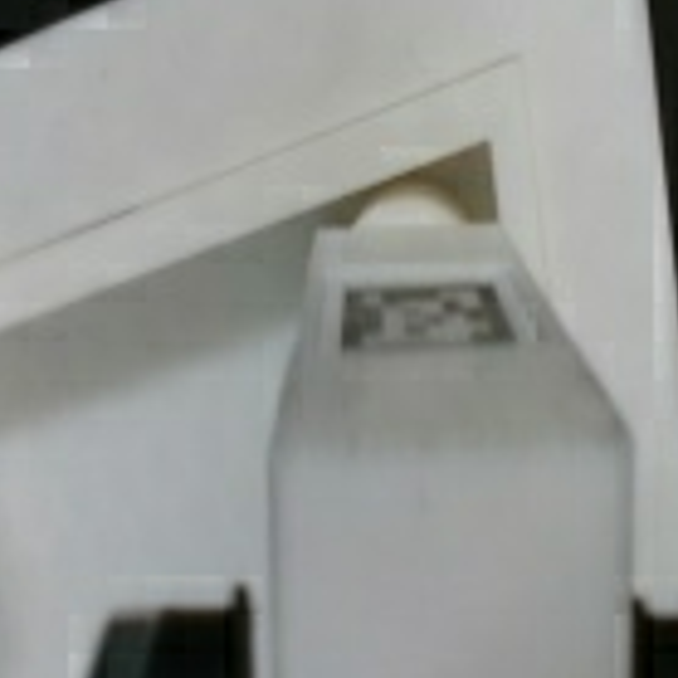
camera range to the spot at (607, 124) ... 0.123 m
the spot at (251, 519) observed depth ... 0.167 m
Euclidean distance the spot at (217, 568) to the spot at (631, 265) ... 0.093 m
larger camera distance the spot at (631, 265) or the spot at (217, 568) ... the spot at (217, 568)
